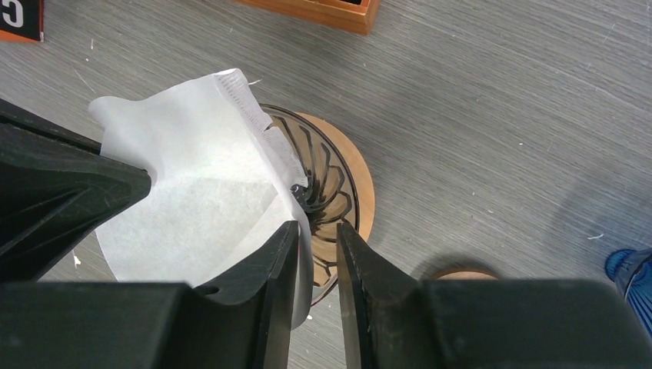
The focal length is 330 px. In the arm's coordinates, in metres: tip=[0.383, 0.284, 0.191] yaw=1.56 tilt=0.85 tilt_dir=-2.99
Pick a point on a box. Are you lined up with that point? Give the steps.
Box: at (28, 28)
Where the gripper would land if lowered vertically: (323, 222)
Gap right in the picture ≈ -0.340 m
Gap up in the picture ≈ 0.180 m
Picture right, in the arm's axes = (cos(yaw), sin(yaw)) = (cos(1.56), sin(1.56)) = (0.011, 1.000)
Picture up, in the arm's axes = (-sin(yaw), cos(yaw)) = (-1.000, 0.011)
Move = gap right × picture right + gap up × picture up = -0.340 × (0.011, 1.000) + 0.180 × (-1.000, 0.011) = (-0.184, -0.338) m
Target = tip + move = (0.383, 0.284) + (-0.184, -0.338) = (0.199, -0.054) m
Distance to move = √((-0.184)² + (-0.338)²) = 0.385 m
Lined up (within 0.02 m)? 0.385 ≥ 0.02, so no
